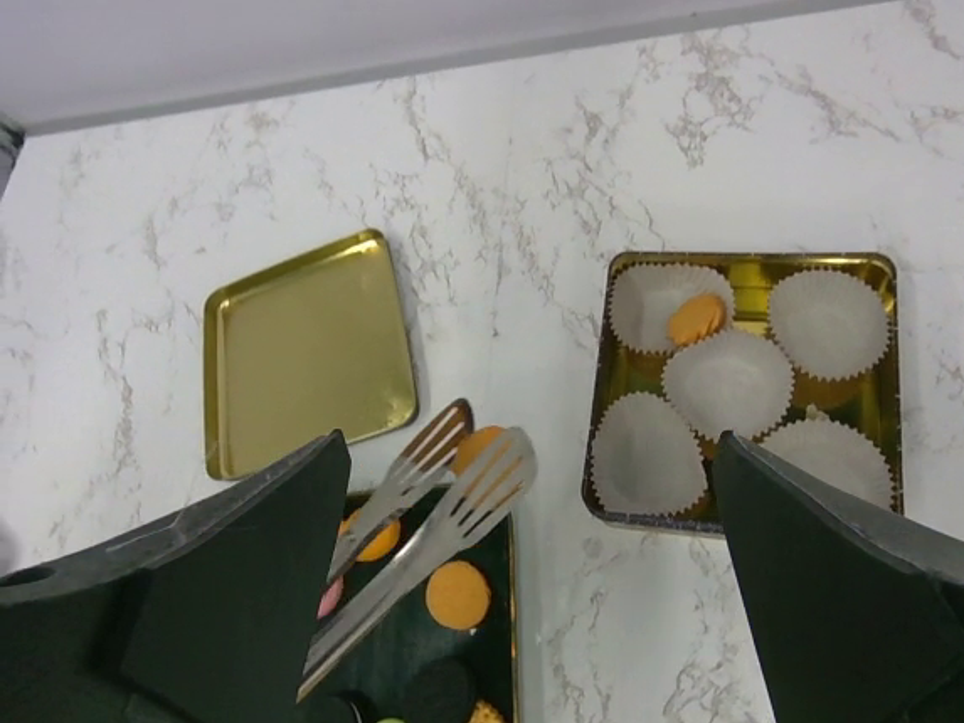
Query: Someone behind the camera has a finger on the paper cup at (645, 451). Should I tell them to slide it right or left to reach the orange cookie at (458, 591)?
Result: Left
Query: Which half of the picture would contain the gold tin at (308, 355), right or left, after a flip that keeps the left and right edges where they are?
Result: Left
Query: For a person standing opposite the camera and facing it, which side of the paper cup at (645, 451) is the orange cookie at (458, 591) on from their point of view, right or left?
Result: Right
